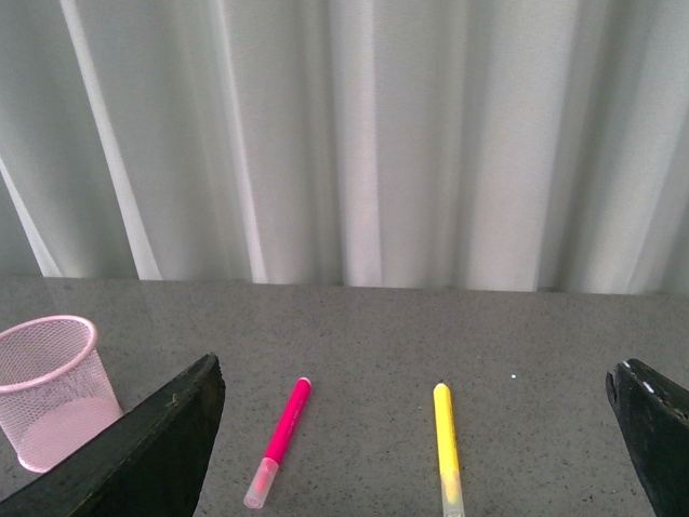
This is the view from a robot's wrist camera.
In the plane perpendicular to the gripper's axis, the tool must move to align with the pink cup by 0.244 m left and 0.220 m down.
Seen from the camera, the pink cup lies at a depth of 0.385 m.
